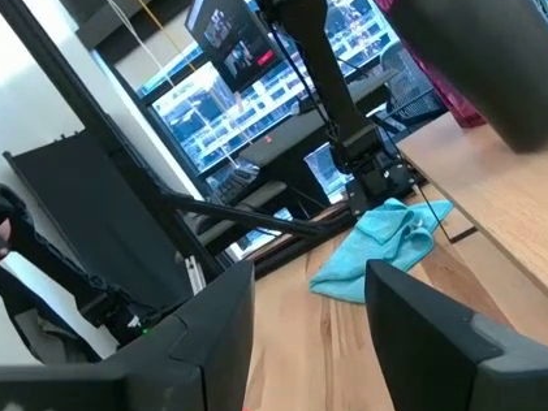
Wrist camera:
If you measured from the camera, how much farther would the point at [445, 204] be than the point at [406, 7]? (Unit: cm) Digits only. Answer: 34.2
the depth at the point at [211, 132]? (Unit: cm) Digits only. Answer: 370.0
What's the range from the camera to the point at [240, 66]? (Unit: cm) Digits only. Answer: 142.3
The point at [253, 55] to the point at [211, 132], how far? (Unit: cm) Digits only. Answer: 245.2
distance from camera to the point at [303, 354]? (Unit: cm) Digits only. Answer: 51.7
Guess how far the point at [320, 148] is from the lens. (Unit: cm) Digits only. Answer: 115.2
